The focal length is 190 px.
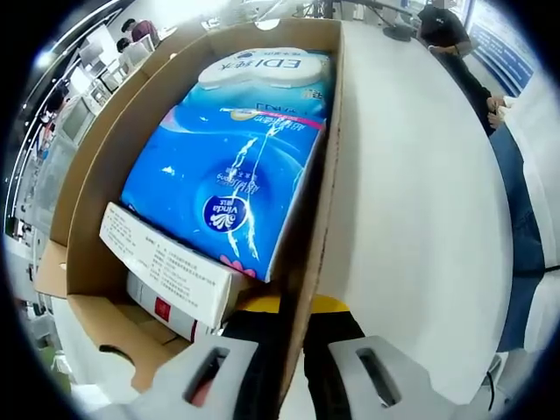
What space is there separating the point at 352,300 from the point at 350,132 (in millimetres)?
149

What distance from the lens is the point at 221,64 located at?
0.131 meters

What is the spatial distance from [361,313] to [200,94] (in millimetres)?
220

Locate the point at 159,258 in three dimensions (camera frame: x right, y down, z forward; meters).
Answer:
(-0.060, 0.023, 0.075)

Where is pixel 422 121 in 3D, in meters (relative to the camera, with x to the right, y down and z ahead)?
(0.172, -0.109, 0.155)

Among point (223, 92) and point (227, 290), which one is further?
point (223, 92)

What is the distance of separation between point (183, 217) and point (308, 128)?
0.081 meters

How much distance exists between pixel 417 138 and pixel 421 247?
0.118 m

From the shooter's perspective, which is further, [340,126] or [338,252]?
[340,126]

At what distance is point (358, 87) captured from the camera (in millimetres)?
182

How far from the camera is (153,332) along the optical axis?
0.082 metres

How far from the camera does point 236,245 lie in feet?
0.258

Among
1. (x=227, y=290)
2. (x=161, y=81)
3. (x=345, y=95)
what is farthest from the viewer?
(x=345, y=95)

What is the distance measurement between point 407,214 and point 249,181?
0.425 feet

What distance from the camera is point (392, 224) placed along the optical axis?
0.129 metres

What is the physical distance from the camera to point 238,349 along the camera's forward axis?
5.2cm

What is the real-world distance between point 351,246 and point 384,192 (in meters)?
0.055

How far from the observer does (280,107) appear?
0.118 m

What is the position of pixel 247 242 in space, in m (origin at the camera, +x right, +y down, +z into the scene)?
(-0.014, 0.014, 0.078)

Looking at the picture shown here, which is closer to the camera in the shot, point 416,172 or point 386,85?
point 416,172

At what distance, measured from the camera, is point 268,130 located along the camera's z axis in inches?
3.66

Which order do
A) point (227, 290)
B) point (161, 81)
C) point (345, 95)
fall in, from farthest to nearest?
point (345, 95) > point (161, 81) > point (227, 290)

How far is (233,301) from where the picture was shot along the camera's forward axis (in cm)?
7.5
